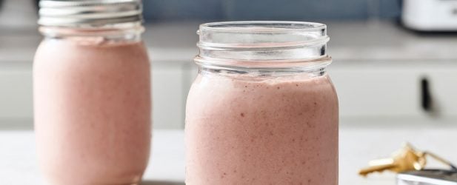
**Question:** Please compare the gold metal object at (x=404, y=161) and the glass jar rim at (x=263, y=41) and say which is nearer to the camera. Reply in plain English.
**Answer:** Between the gold metal object at (x=404, y=161) and the glass jar rim at (x=263, y=41), the one more in the foreground is the glass jar rim.

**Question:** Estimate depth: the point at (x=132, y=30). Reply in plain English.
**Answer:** The point at (x=132, y=30) appears at a camera distance of 0.755 metres.

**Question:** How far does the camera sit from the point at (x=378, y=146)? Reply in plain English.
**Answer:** The distance from the camera to the point at (x=378, y=146) is 0.898 metres.

